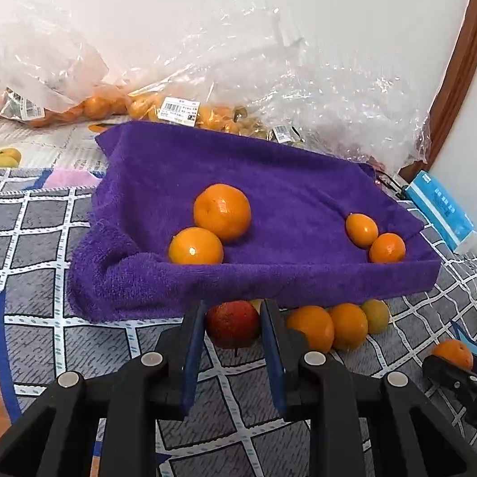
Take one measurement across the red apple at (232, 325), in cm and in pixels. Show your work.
True span ≈ 2.0 cm
Edges: (229, 302), (236, 349)
Span in pixels = √((236 − 229)² + (349 − 302)²) = 48 px
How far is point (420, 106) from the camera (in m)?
0.545
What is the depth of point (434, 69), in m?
0.470
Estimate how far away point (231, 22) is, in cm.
30.8
